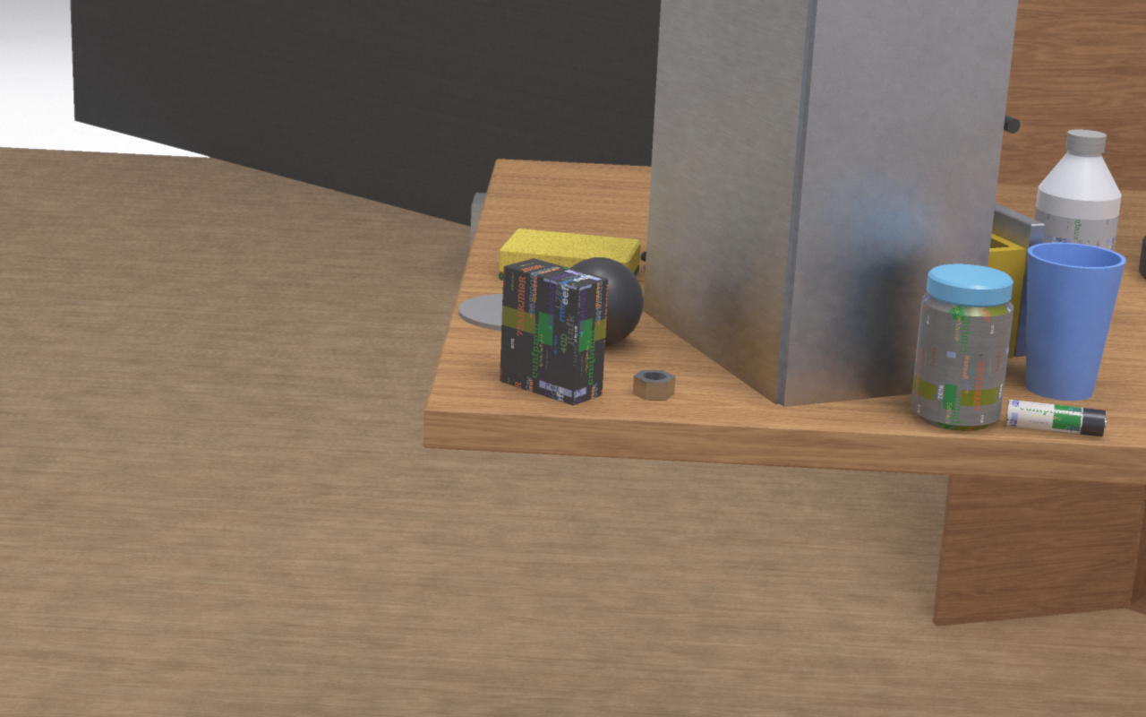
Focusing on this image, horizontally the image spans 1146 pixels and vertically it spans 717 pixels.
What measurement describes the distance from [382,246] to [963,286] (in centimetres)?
400.1

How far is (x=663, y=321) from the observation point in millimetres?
1559

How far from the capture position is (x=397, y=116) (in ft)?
18.280

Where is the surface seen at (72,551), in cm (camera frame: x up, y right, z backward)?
(-32.2, -83.4, -334.5)

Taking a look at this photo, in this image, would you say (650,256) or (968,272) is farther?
(650,256)

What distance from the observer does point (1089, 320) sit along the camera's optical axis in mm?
1408

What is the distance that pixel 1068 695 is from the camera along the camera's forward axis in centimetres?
301.4

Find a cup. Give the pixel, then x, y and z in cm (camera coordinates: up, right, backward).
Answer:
(1068, 316), at (2.9, 34.8, -140.8)

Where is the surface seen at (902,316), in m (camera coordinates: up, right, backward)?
(0.029, 0.231, -1.408)

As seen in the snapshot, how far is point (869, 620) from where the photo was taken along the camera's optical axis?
3231 millimetres

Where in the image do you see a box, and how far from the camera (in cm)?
(553, 331), 137.2 cm

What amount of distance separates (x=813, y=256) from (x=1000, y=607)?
200.5cm

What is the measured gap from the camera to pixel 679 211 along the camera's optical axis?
1.517 meters

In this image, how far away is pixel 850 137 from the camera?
4.417ft

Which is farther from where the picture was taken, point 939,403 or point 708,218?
point 708,218

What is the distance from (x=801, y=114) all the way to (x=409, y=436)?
8.723 ft

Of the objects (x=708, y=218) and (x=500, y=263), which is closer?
(x=708, y=218)

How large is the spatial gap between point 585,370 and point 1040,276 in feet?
1.080

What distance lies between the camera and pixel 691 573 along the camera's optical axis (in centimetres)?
337.5
